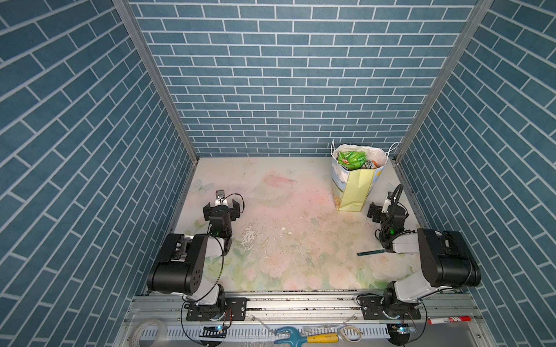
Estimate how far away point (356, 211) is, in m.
1.016
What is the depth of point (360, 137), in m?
1.184
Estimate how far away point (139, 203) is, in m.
0.809
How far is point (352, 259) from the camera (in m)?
0.874
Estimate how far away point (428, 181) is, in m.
1.022
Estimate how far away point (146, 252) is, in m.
0.854
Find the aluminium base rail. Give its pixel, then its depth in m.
(334, 310), 0.763 m
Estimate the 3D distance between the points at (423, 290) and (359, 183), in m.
0.431
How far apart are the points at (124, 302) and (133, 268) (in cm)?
10.8
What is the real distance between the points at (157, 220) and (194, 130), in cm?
49.2
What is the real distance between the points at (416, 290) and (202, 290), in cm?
56.3
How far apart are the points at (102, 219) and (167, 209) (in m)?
0.365
